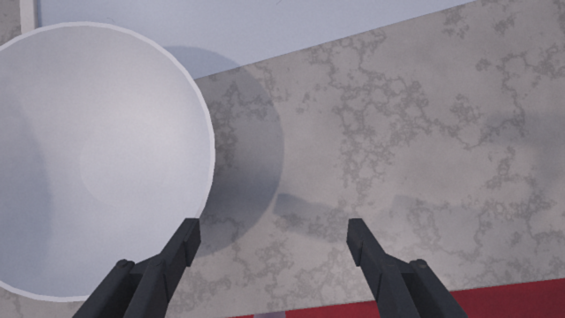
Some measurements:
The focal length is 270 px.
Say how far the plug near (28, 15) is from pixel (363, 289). 38.8 cm
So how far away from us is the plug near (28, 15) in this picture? 24.5 cm
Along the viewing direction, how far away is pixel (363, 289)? 23.4 cm
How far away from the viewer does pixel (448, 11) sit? 25.6 cm
